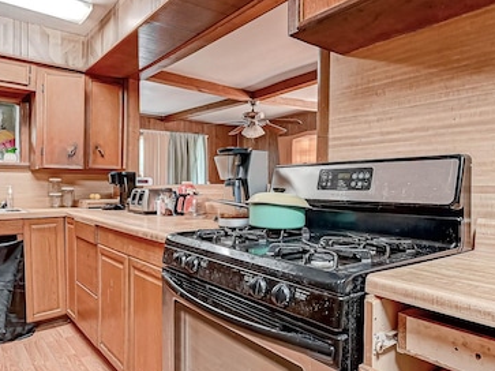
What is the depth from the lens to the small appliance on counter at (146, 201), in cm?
255.5
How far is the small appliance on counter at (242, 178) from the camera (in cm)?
192.9
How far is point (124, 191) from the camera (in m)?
3.15
